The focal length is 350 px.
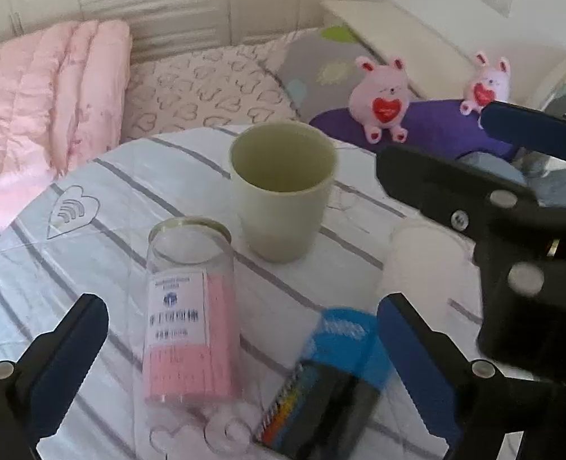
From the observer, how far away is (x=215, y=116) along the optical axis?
1088 millimetres

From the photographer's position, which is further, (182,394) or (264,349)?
(264,349)

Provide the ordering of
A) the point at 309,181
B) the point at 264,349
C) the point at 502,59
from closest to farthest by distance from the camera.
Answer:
the point at 264,349 < the point at 309,181 < the point at 502,59

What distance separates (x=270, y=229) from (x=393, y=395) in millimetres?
165

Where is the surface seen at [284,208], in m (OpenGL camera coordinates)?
(0.001, 0.014, -0.233)

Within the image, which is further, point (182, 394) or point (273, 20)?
point (273, 20)

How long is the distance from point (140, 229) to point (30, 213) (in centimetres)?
14.3

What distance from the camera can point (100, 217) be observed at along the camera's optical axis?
0.315m

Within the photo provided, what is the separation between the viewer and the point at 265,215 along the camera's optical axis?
0.795ft

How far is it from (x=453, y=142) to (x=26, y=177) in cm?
94.0

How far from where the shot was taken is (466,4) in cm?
98.8

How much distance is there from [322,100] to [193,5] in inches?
42.84

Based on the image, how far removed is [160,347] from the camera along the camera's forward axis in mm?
197

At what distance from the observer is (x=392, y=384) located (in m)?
0.247

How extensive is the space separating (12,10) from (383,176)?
2.071 m

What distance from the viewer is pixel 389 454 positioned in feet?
0.701

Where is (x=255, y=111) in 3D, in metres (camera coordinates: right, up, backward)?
(-0.086, 0.393, -1.105)

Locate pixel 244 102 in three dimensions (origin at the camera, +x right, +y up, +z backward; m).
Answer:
(-0.127, 0.440, -1.134)

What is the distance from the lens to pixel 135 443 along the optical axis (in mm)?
204

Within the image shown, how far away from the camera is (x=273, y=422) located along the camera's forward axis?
18.4 cm

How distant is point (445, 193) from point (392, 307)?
4.0 cm

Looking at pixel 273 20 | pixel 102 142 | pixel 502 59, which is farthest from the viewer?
pixel 273 20

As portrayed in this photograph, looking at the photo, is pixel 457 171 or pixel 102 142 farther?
pixel 102 142
